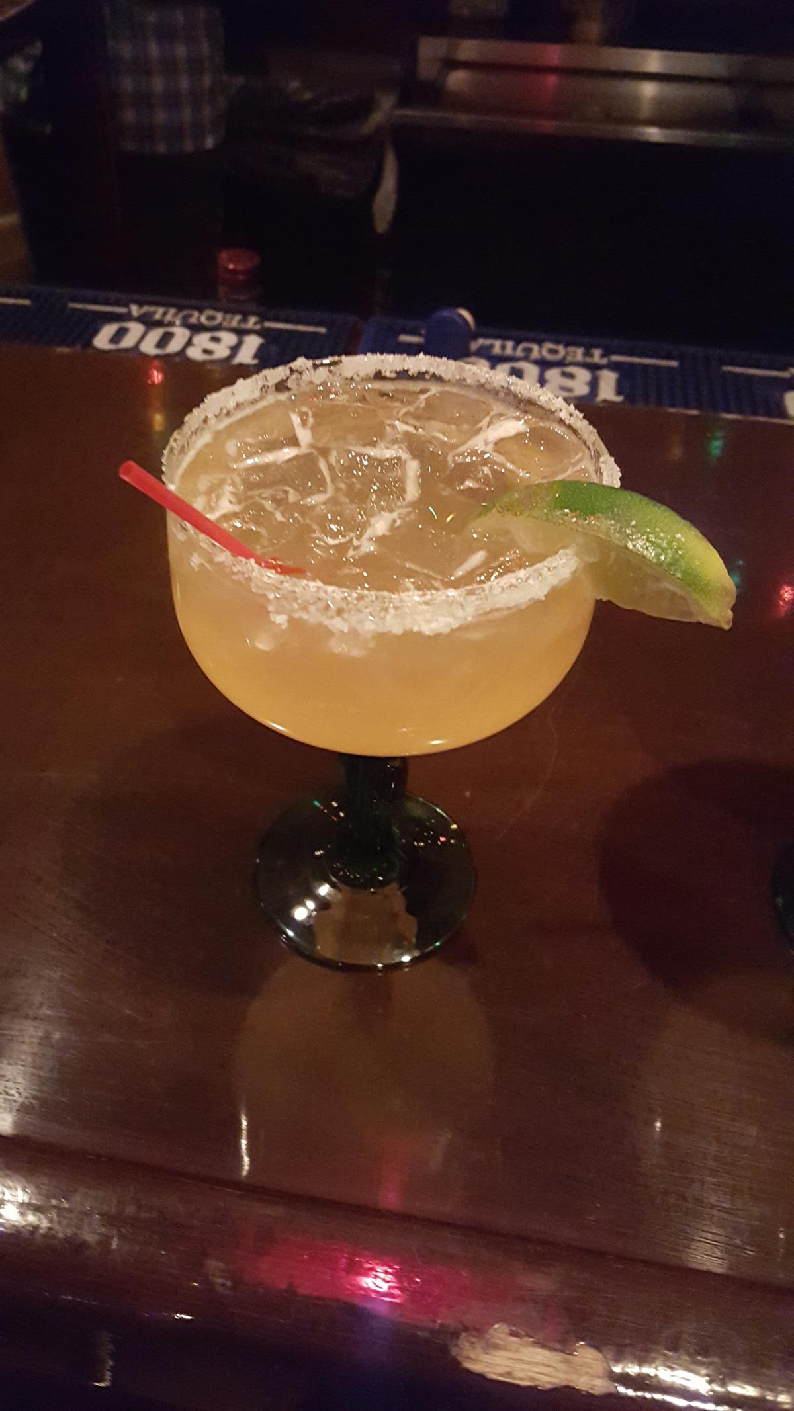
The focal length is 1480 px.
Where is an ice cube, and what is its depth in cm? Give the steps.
Pixel: (544, 453)
Opposite edges: (499, 446), (585, 459)
Size in pixels = √((585 - 499)² + (459 - 446)²) = 87 px
Real size ≈ 2.6 cm
Depth = focal length × real size / size in pixels = 1480 × 2.6 / 87 = 44.2 cm
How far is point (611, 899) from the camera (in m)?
0.465
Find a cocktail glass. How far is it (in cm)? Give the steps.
Pixel: (376, 684)
Opposite edges: (362, 968), (388, 358)
Size in pixels = √((388 - 362)² + (968 - 358)²) = 611 px
Real size ≈ 16.6 cm
Depth = focal length × real size / size in pixels = 1480 × 16.6 / 611 = 40.2 cm
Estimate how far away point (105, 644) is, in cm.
54.5
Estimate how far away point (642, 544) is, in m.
0.371
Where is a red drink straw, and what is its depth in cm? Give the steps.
Pixel: (195, 516)
Opposite edges: (119, 468), (304, 571)
Size in pixels = √((304 - 119)² + (571 - 468)²) = 212 px
Real size ≈ 5.3 cm
Depth = focal length × real size / size in pixels = 1480 × 5.3 / 212 = 37.0 cm
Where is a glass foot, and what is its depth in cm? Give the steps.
Pixel: (372, 900)
Opposite edges: (257, 881), (471, 889)
Size in pixels = √((471 - 257)² + (889 - 881)²) = 214 px
Real size ≈ 7.0 cm
Depth = focal length × real size / size in pixels = 1480 × 7.0 / 214 = 48.4 cm
